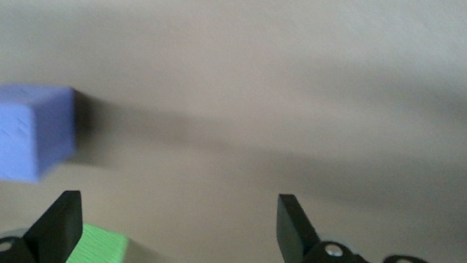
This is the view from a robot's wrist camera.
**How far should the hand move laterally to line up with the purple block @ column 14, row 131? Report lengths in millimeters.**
123 millimeters left

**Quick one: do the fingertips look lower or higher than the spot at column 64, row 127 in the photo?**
lower

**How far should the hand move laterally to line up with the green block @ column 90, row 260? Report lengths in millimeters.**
82 millimeters left

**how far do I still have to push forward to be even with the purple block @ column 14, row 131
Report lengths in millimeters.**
73 millimeters

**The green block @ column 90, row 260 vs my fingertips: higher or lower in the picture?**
lower

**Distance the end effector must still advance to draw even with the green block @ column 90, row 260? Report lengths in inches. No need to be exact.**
4 inches

